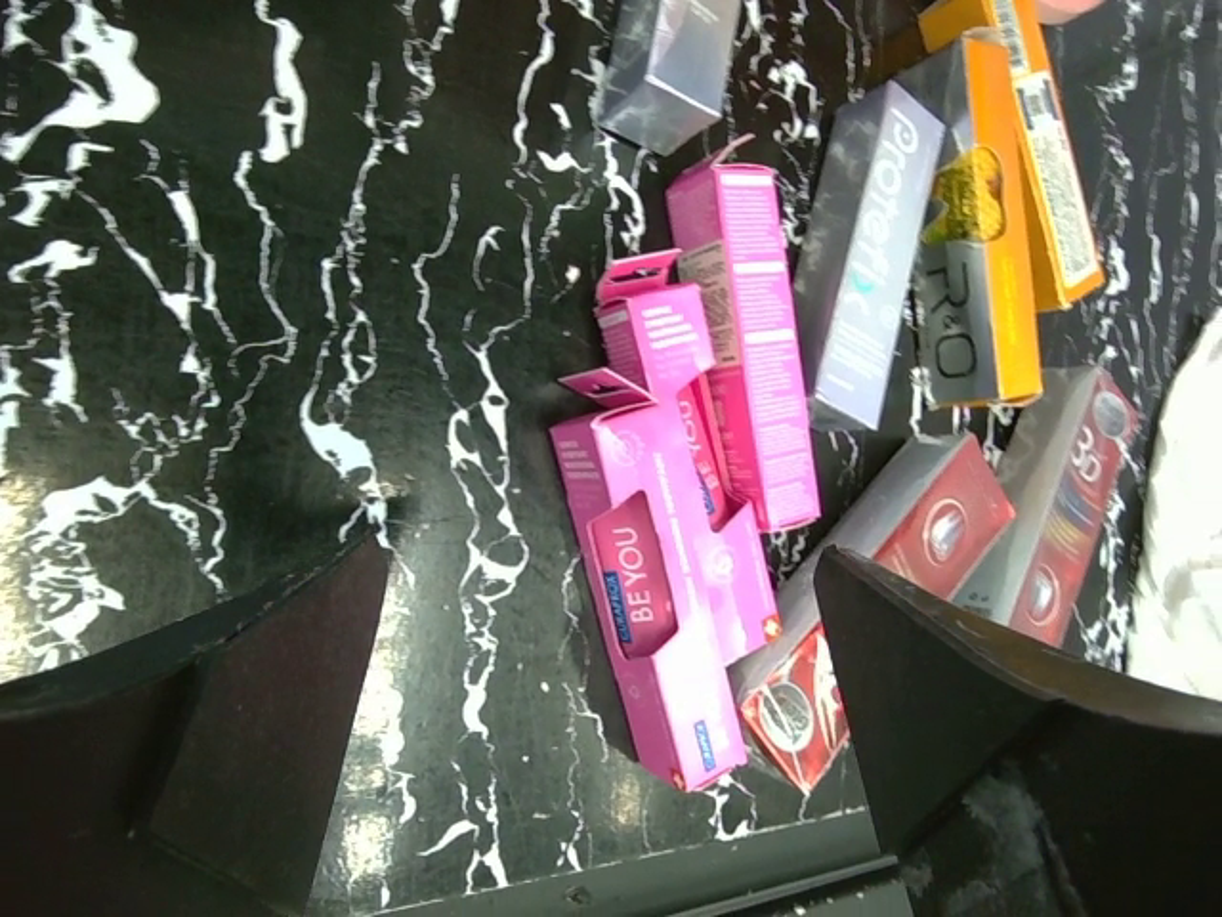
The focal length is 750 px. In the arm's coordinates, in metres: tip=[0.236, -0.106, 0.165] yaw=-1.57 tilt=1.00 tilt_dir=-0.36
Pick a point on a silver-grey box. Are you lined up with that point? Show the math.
Silver-grey box: at (673, 48)
Where the gripper would land if lowered vertically: (408, 528)
Gap right in the picture ≈ 0.085 m
Gap up in the picture ≈ 0.191 m
Picture right, in the arm's axes = (cos(yaw), sin(yaw)) = (cos(-1.57), sin(-1.57)) = (0.001, -1.000)
Picture up, in the arm's axes = (-sin(yaw), cos(yaw)) = (1.000, 0.001)
Move = gap right × picture right + gap up × picture up = 0.085 × (0.001, -1.000) + 0.191 × (1.000, 0.001) = (0.191, -0.085) m
Goal = tip + move = (0.236, -0.106) + (0.191, -0.085) = (0.427, -0.191) m
Length of the move = √(0.191² + (-0.085)²) = 0.209 m
Lined up (within 0.02 m)? 0.209 ≥ 0.02, so no
